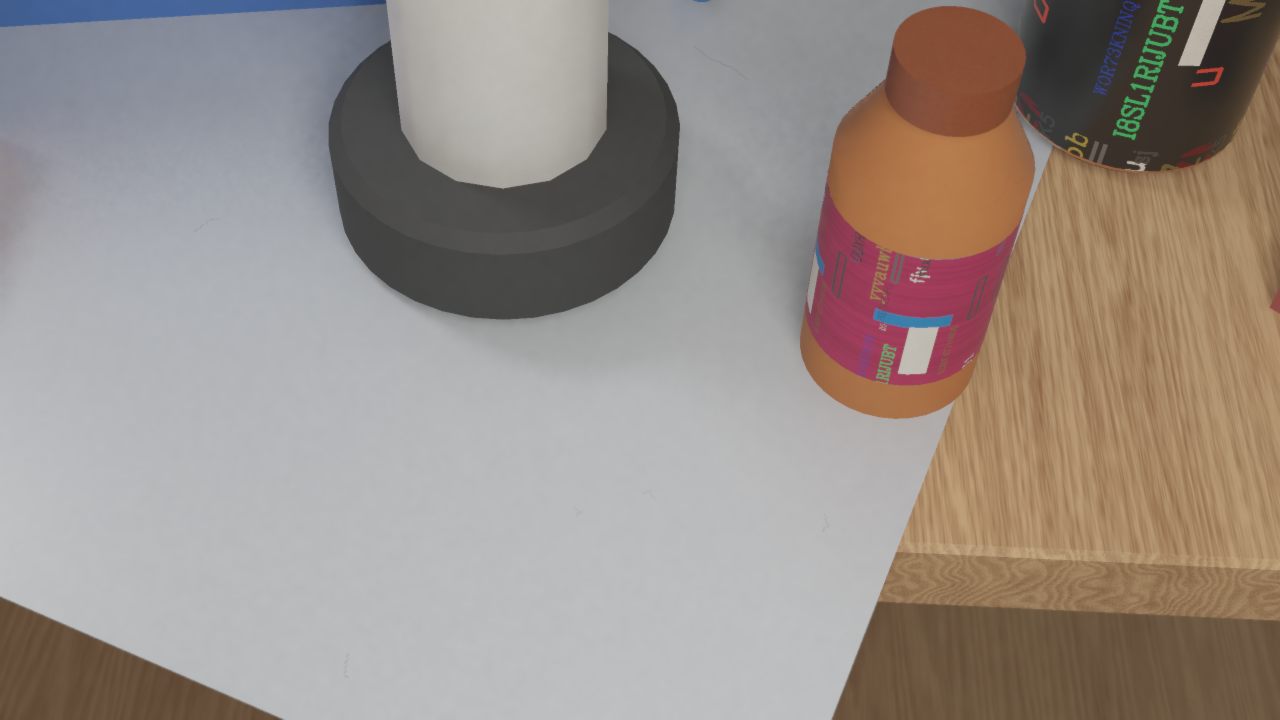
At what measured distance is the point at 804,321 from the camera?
442 millimetres

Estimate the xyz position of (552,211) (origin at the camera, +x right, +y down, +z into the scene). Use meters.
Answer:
(-0.023, -0.040, 0.432)

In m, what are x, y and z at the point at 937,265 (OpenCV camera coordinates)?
(0.071, -0.023, 0.387)

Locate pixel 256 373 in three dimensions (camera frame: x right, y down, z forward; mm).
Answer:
(-104, 4, 440)

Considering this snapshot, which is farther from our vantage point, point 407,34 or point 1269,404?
point 1269,404

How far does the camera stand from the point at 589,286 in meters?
0.448

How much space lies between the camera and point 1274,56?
1.751 ft

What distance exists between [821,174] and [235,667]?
0.745 ft

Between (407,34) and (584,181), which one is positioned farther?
(584,181)

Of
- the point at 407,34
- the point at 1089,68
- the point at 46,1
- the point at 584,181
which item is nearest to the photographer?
the point at 407,34

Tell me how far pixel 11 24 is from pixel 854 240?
0.297 meters

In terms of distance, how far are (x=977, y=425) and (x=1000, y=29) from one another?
0.377 ft

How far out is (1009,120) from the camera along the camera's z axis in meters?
0.375

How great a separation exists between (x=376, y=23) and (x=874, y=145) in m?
0.216

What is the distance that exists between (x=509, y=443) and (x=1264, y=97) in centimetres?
27.5

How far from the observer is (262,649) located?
1.275ft

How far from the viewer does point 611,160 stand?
44.5 cm

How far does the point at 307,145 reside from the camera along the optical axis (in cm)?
49.4

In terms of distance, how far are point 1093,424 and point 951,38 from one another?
0.126 meters

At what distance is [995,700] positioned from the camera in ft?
4.155

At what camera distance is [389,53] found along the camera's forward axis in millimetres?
469

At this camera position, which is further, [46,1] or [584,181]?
[46,1]

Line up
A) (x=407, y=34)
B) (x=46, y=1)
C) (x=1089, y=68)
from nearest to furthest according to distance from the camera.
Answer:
(x=407, y=34)
(x=1089, y=68)
(x=46, y=1)
